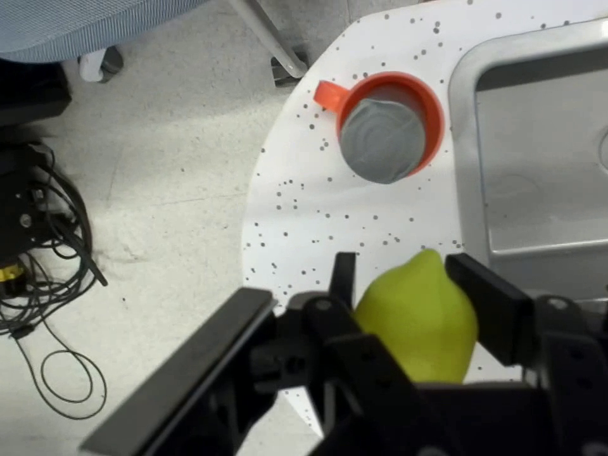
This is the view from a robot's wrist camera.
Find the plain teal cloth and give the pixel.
can't see any plain teal cloth
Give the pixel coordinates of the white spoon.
not found
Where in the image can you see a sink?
(558, 189)
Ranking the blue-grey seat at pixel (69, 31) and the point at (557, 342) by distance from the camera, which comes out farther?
the blue-grey seat at pixel (69, 31)
